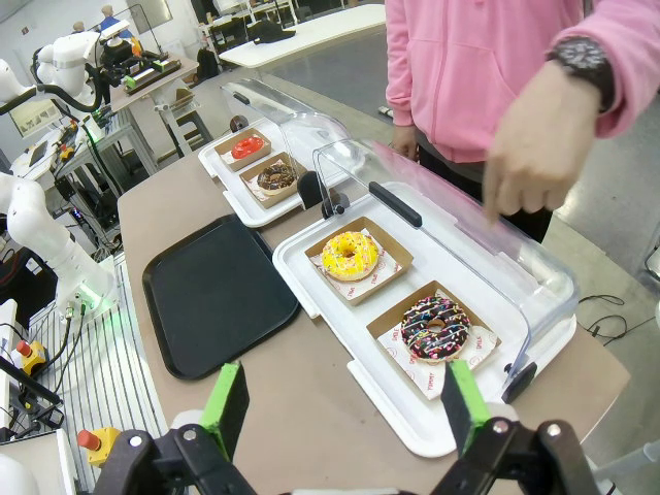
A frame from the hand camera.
Which is the far one, point [536, 293] or point [171, 67]?

The more distant is point [171, 67].

Is it the case that point [325, 449] is closer to the camera than point [98, 259]? Return a boolean.

true

From the viewpoint of this shot, is point [203, 220] under 1.7 meters away? Return a boolean.

true

Looking at this photo, what's the depth of the tray at [211, 295]? Use m.

Approximately 0.667 meters.

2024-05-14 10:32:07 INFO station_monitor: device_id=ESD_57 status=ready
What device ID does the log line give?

ESD_57

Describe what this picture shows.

A robot gripper's view of a table with donuts in small cardboard boxes on white trays with clear lids, a black tray beside them, and a person in a pink hoodie reaching over.

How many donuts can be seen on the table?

There are four donuts.

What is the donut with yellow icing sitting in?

It is sitting in a small brown cardboard box lined with printed paper.

